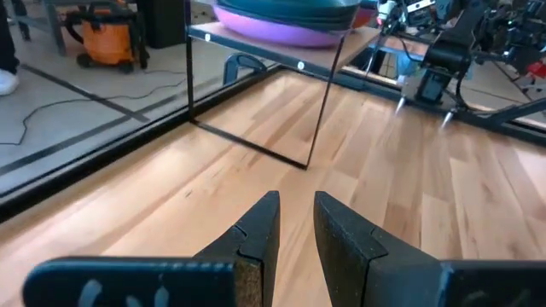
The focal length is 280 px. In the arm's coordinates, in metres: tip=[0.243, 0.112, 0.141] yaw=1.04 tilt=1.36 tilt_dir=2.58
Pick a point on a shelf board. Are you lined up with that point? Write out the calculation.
Shelf board: at (317, 58)
Where the gripper would land, going straight down: below the image
Gap right in the image: about 0.038 m
Gap up in the image: about 0.246 m
Image right, in the arm's axes = (cos(yaw), sin(yaw)) = (cos(1.04), sin(1.04)) = (0.506, 0.862)
Image up, in the arm's axes = (-sin(yaw), cos(yaw)) = (-0.862, 0.506)
Move = gap right * image right + gap up * image up = 0.038 * (0.506, 0.862) + 0.246 * (-0.862, 0.506) = (-0.193, 0.157) m
New position = tip + move = (0.243, 0.112) + (-0.193, 0.157) = (0.050, 0.269) m
Length of the move = sqrt((-0.193)^2 + 0.157^2) = 0.249 m
Lined up (within 0.02 m)? 0.249 >= 0.02, so no
